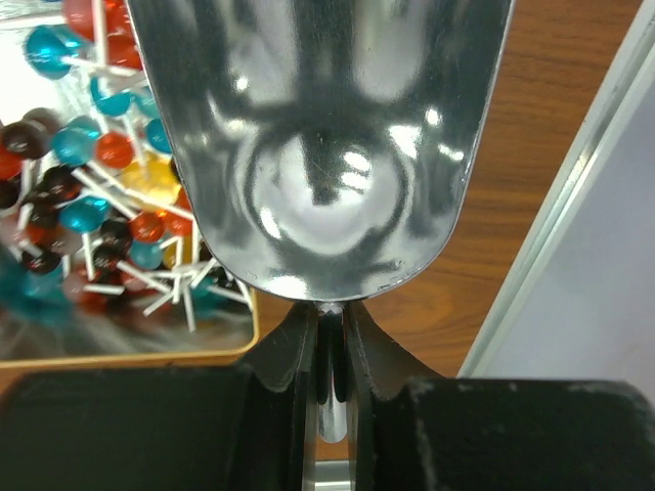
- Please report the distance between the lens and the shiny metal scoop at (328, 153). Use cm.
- roughly 9.8 cm
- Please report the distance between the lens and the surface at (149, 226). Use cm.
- roughly 17.3 cm
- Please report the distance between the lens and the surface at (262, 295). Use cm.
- roughly 22.2 cm
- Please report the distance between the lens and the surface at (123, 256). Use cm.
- roughly 18.1 cm
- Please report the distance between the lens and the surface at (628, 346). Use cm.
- roughly 27.4 cm
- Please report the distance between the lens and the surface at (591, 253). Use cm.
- roughly 23.4 cm
